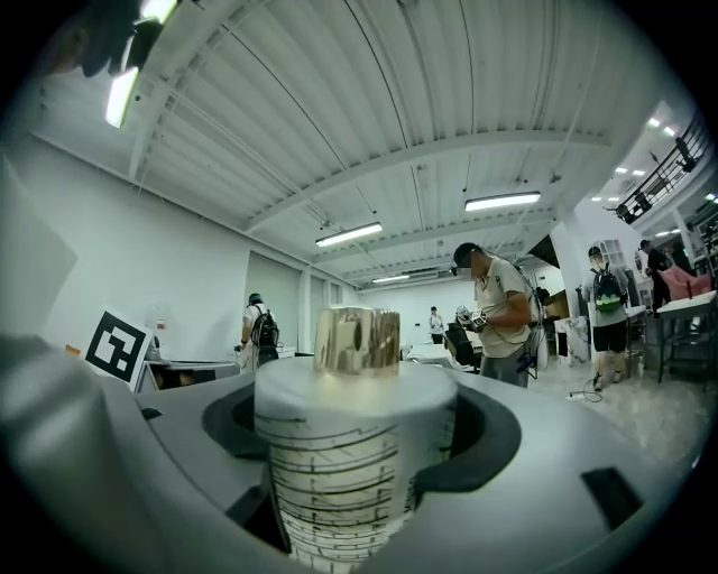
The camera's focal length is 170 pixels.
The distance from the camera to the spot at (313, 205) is 232 centimetres.
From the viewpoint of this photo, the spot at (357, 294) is 595 centimetres away.
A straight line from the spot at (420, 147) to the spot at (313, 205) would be 161 centimetres long.
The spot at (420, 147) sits 139 centimetres from the camera.
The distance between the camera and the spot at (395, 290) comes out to 551 centimetres.
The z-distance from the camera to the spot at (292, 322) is 368 centimetres.
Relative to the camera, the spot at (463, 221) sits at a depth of 279 centimetres.
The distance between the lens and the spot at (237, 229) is 229 centimetres.
